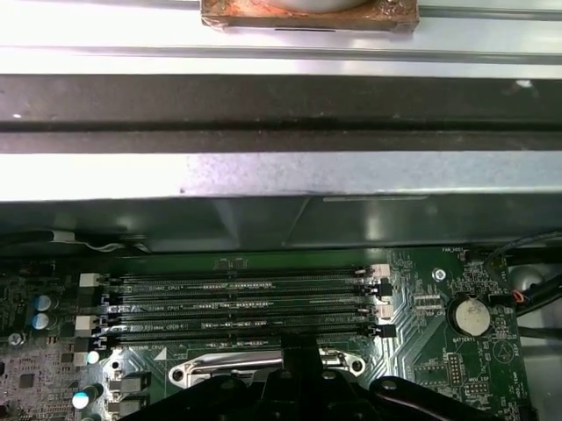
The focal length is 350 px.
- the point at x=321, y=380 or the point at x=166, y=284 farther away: point at x=166, y=284
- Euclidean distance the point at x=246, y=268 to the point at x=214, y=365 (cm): 5.2
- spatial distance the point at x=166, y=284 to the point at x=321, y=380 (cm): 10.6
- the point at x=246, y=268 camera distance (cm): 19.1
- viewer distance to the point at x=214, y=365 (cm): 17.8
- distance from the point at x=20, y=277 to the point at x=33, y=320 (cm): 2.7
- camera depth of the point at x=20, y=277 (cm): 18.3
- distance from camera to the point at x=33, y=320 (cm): 17.1
